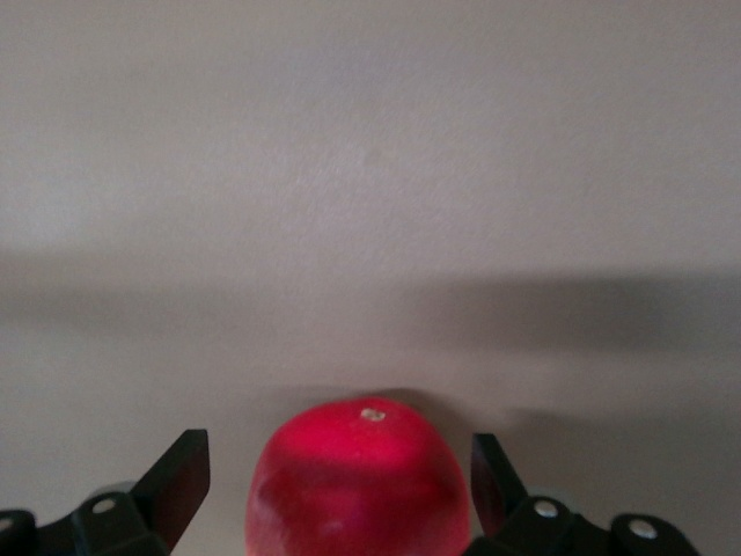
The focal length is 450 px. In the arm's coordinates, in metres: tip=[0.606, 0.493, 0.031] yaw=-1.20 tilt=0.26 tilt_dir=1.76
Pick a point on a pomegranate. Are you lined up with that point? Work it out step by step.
Pomegranate: at (358, 477)
Going straight down, the gripper lands at: (343, 442)
Offset right in the image ≈ 0.011 m
Offset up in the image ≈ -0.001 m
Image right, in the arm's axes = (cos(yaw), sin(yaw)) = (cos(-1.20), sin(-1.20)) = (0.362, -0.932)
Image up, in the arm's axes = (-sin(yaw), cos(yaw)) = (0.932, 0.362)
Move = offset right × image right + offset up × image up = 0.011 × (0.362, -0.932) + (-0.001) × (0.932, 0.362) = (0.003, -0.011) m
Target = tip + move = (0.606, 0.493) + (0.003, -0.011) = (0.609, 0.482) m
Distance to move = √(0.003² + (-0.011)²) = 0.011 m
Lined up (within 0.02 m)? 0.011 < 0.02, so yes
